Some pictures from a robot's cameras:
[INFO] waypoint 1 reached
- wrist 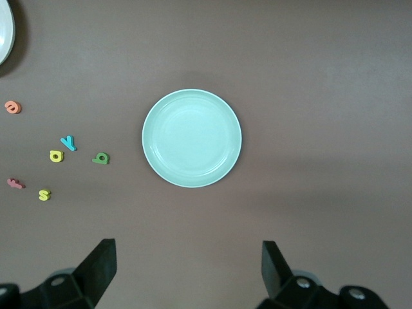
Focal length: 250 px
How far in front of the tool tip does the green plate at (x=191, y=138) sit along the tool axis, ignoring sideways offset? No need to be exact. Still 36 cm.
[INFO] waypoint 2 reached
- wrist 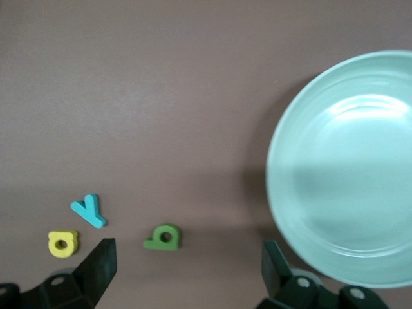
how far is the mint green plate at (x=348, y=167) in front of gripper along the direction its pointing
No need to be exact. About 7 cm.
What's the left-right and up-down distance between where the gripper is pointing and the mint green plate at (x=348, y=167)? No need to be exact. 14 cm right and 4 cm up.
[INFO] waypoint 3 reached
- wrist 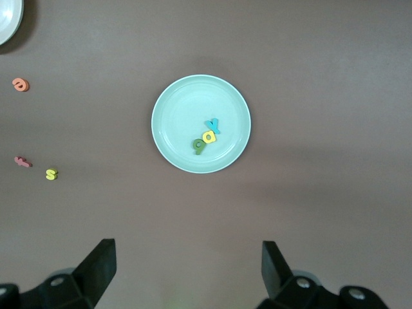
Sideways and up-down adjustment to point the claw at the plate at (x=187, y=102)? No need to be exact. It needs 3 cm left and 13 cm up.
